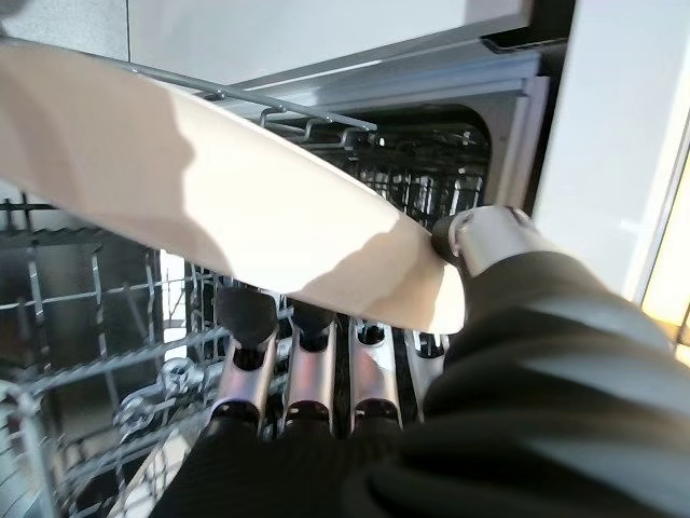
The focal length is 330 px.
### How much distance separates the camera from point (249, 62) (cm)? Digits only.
33.2

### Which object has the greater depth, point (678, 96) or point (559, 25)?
point (559, 25)

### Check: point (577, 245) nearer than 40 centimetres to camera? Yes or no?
yes

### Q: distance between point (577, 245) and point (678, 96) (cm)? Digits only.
6.5

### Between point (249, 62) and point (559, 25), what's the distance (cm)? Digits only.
27.6

